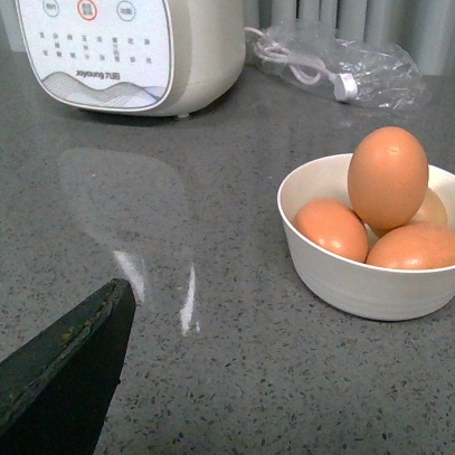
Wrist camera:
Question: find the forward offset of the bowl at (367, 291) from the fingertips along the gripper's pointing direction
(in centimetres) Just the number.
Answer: 8.4

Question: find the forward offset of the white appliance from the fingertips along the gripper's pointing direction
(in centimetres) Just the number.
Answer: 32.7

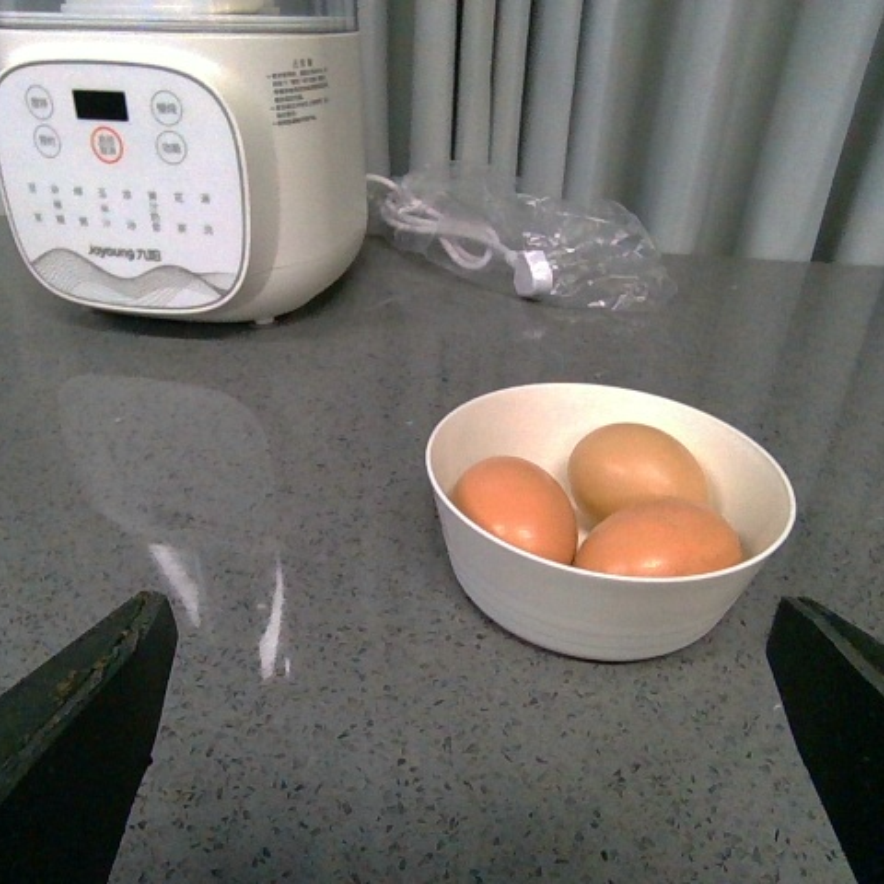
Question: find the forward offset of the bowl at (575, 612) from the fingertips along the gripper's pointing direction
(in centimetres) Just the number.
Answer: 8.2

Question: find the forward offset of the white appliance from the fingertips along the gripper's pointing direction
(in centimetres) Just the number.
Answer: 32.6

